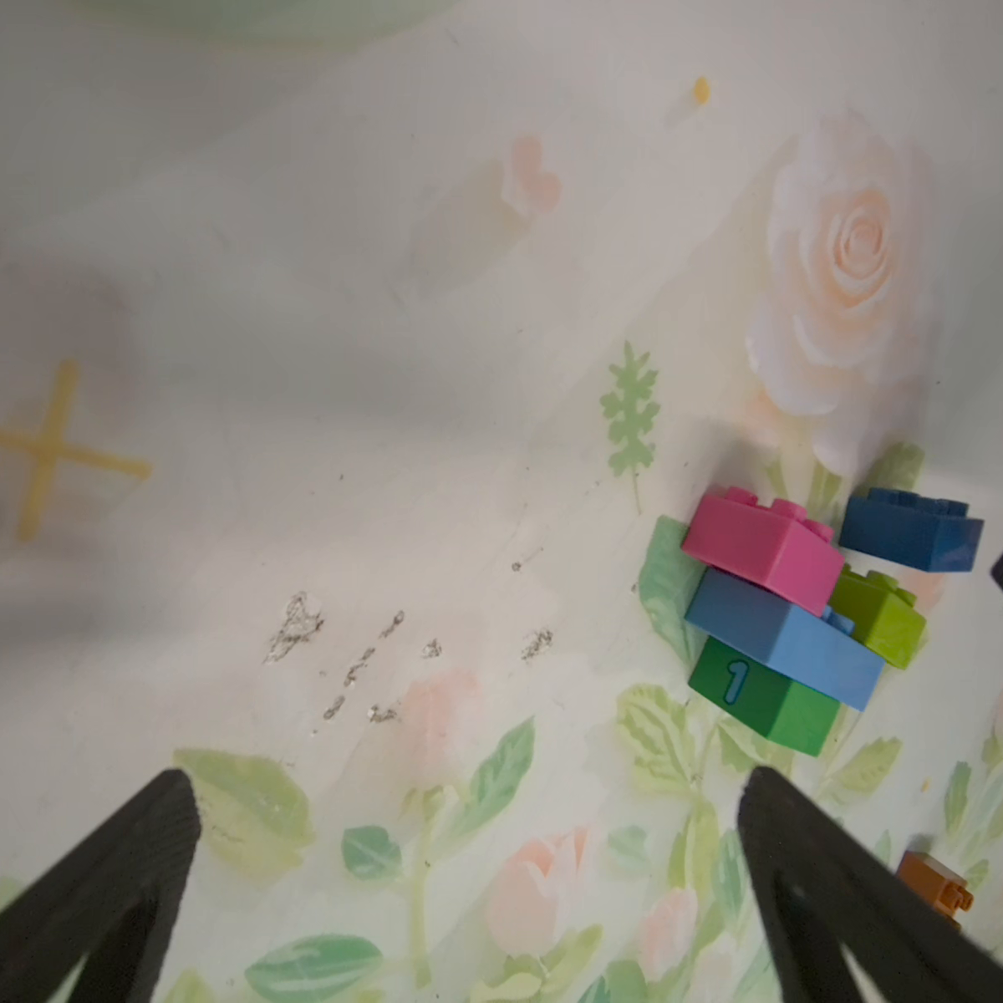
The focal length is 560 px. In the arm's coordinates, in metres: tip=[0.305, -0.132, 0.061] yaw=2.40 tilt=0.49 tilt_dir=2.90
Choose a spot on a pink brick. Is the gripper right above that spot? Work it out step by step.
Pink brick: at (761, 548)
Going straight down, the gripper lands at: (383, 649)
Offset right in the picture ≈ 0.105 m
Offset up in the picture ≈ 0.017 m
Picture right, in the arm's axes = (cos(yaw), sin(yaw)) = (cos(2.40), sin(2.40)) = (-0.737, 0.675)
Picture up, in the arm's axes = (-sin(yaw), cos(yaw)) = (-0.675, -0.737)
Move = offset right × picture right + offset up × picture up = 0.105 × (-0.737, 0.675) + 0.017 × (-0.675, -0.737) = (-0.089, 0.058) m
Goal = tip + move = (0.305, -0.132) + (-0.089, 0.058) = (0.216, -0.074) m
Distance to move = √((-0.089)² + 0.058²) = 0.106 m
Lined up (within 0.02 m)? 0.106 ≥ 0.02, so no
